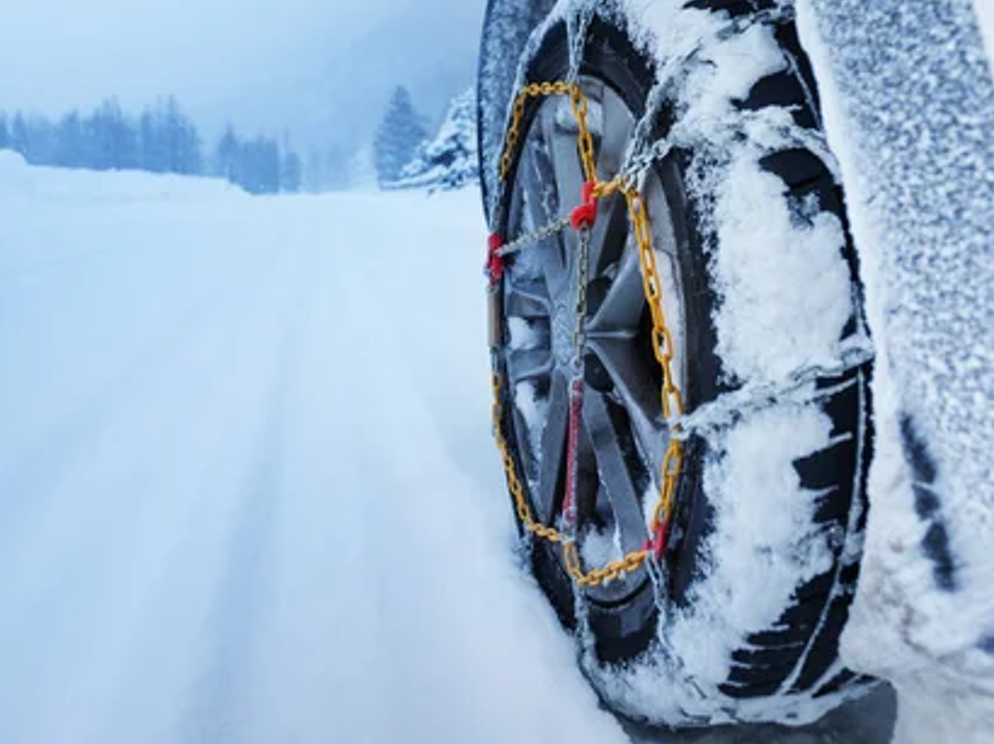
The range from the camera to the alloy wheel spoke seen at (614,468) is six hundred seventy-six millimetres.
From the look of it, point (757,136) is four hundred sixty-five millimetres from the camera.
Looking through the camera, point (808,587) is about four hundred sixty-one millimetres away.
In camera coordinates, point (869,102) has a depth of four hundred thirteen millimetres.
Along the camera's viewing axis, point (886,149) is four hundred seven millimetres out.
Point (808,587) and the alloy wheel spoke seen at (614,468) sit about two hundred thirty-nine millimetres from each other.
In the real scene, point (869,102) and point (757,136) are separated by seventy-one millimetres, point to point.
